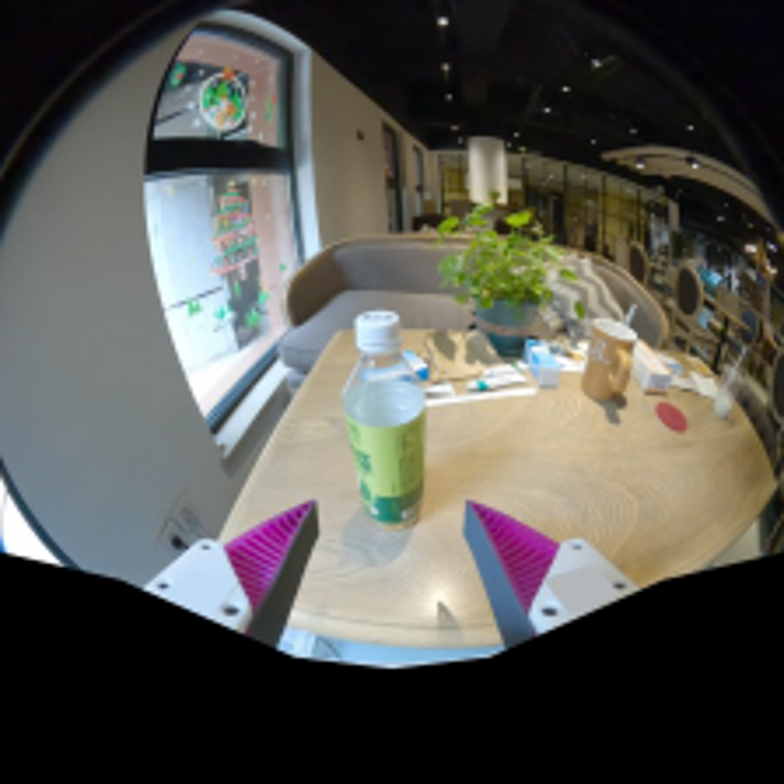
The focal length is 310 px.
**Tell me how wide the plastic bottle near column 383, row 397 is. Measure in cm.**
5.6

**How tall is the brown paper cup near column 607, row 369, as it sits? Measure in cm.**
12.4

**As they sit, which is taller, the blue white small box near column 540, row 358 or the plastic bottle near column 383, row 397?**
plastic bottle

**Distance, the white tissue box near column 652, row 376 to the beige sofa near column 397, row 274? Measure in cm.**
131.9

